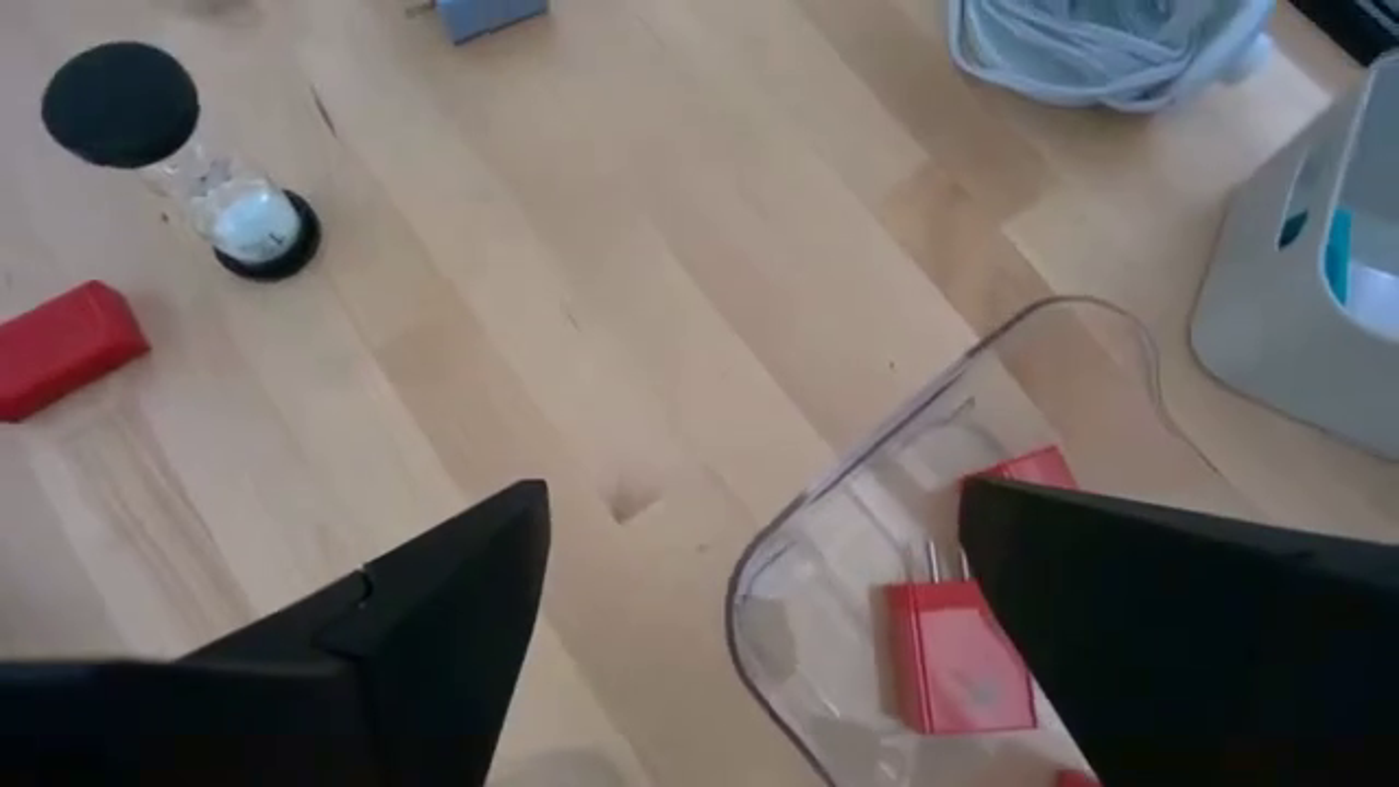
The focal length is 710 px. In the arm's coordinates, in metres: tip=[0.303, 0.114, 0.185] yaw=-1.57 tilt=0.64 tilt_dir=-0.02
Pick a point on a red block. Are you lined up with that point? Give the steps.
Red block: at (71, 339)
Going straight down, the gripper lands at: (714, 566)
Offset right in the picture ~ -0.275 m
Offset up in the picture ~ 0.090 m
Picture right, in the arm's axes = (cos(yaw), sin(yaw)) = (cos(-1.57), sin(-1.57)) = (0.001, -1.000)
Picture up, in the arm's axes = (-sin(yaw), cos(yaw)) = (1.000, 0.001)
Move = offset right * picture right + offset up * picture up = -0.275 * (0.001, -1.000) + 0.090 * (1.000, 0.001) = (0.090, 0.275) m
Goal = tip + move = (0.303, 0.114) + (0.090, 0.275) = (0.393, 0.389) m
Distance to move = sqrt(0.090**2 + 0.275**2) = 0.289 m
Lined up (within 0.02 m)? 0.289 >= 0.02, so no
